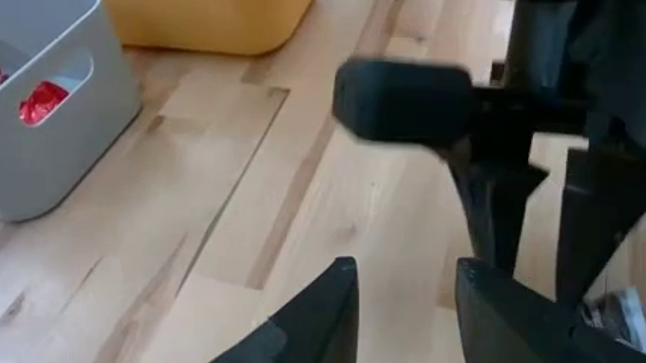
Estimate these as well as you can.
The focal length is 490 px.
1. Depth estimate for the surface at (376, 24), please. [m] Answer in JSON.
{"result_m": 0.395}
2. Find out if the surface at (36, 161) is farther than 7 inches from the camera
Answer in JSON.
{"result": true}
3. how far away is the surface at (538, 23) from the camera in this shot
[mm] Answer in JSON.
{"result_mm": 174}
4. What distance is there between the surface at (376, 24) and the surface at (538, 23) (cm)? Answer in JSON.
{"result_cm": 23.4}
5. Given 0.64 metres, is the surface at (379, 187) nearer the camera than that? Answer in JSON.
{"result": true}
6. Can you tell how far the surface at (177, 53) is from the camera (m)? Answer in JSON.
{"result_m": 0.405}
